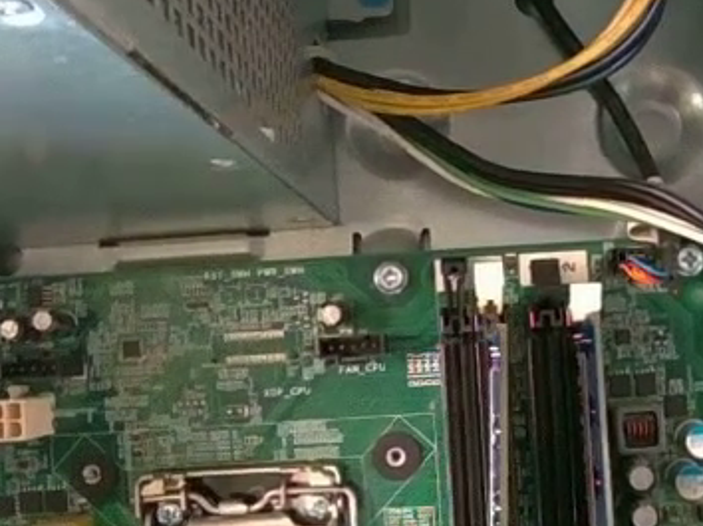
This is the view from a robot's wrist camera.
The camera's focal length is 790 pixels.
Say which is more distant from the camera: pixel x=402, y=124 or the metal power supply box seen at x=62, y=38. Pixel x=402, y=124
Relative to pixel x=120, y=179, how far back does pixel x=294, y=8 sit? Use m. 0.028 m
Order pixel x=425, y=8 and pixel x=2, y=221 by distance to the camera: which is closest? Pixel x=2, y=221
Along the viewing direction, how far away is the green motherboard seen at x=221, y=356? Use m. 0.199 m
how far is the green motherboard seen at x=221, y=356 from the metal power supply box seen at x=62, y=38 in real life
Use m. 0.128 m
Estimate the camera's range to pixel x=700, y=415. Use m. 0.179 m
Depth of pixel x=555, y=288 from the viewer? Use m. 0.175 m
